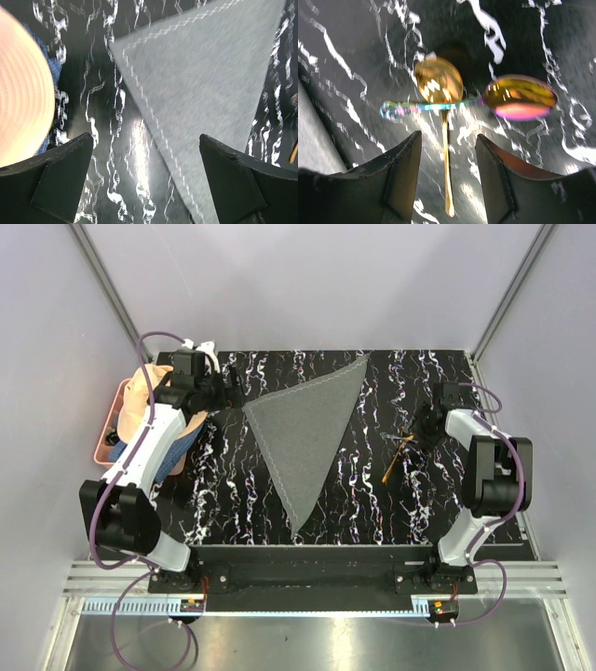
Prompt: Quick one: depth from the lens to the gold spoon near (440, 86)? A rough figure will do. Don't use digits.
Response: Thirteen centimetres.

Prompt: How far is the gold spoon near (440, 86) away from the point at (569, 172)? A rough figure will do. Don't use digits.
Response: Fourteen centimetres.

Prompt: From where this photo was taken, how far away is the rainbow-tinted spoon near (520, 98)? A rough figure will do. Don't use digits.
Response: Twelve centimetres.

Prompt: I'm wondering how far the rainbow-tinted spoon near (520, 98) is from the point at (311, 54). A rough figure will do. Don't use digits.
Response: Twenty-two centimetres.

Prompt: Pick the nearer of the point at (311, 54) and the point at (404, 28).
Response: The point at (404, 28).

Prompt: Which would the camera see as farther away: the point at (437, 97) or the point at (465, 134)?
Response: The point at (465, 134).

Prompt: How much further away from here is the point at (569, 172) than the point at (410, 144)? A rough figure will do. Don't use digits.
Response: Four centimetres.

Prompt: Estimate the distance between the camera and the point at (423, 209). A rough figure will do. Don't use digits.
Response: Twenty-six centimetres.

